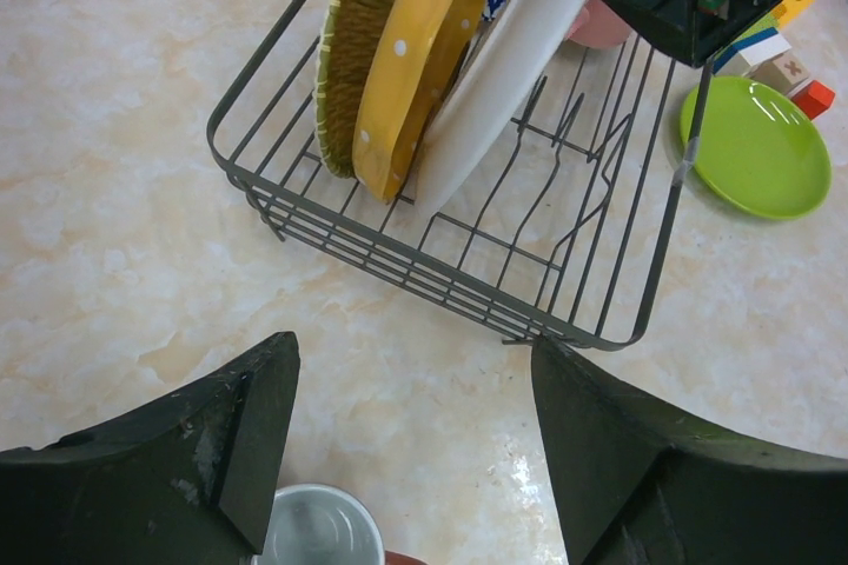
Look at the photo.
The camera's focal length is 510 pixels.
Q: how far are the fingertips from the dish rack located at (x=532, y=283)? Roughly is fine.

257 millimeters.

The pink mug located at (x=598, y=30) sideways from the fingers: how far? Roughly is fine.

Right 160 millimeters.

How far must I push the gripper forward so the fingertips line up with the pink mug located at (x=598, y=30)? Roughly is fine.

363 millimeters.

